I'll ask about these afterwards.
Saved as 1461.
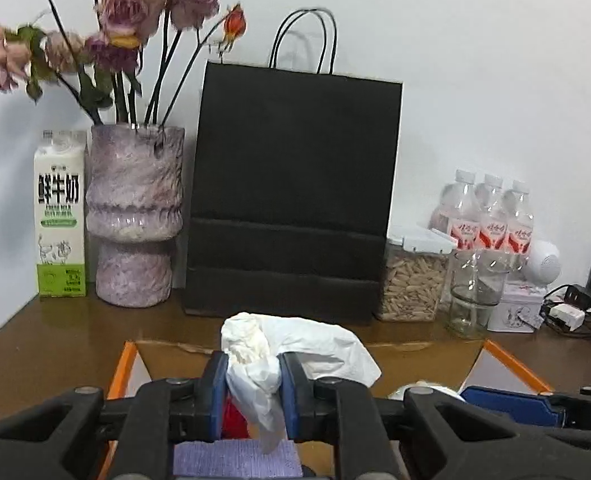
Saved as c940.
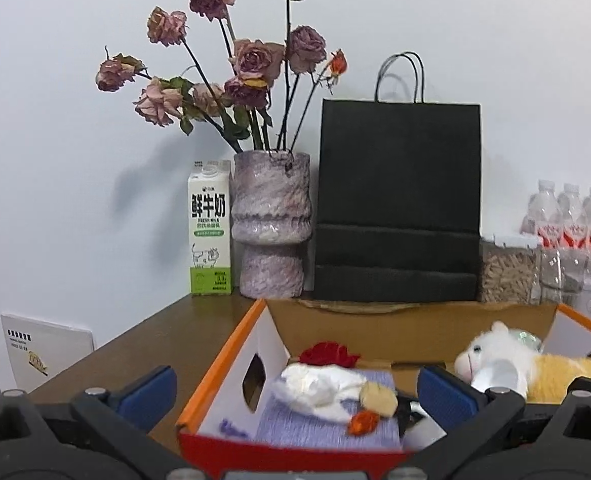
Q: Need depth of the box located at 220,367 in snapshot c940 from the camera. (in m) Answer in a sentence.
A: That's 0.216 metres.
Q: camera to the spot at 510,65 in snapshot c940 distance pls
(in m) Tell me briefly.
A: Depth: 0.589 metres.
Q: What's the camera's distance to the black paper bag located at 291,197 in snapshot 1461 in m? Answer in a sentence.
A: I'd estimate 0.529 metres.
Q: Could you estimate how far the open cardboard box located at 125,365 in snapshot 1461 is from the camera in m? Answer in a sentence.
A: The open cardboard box located at 125,365 in snapshot 1461 sits about 0.264 metres away.
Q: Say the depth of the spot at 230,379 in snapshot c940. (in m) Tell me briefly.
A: Maybe 0.223 metres.
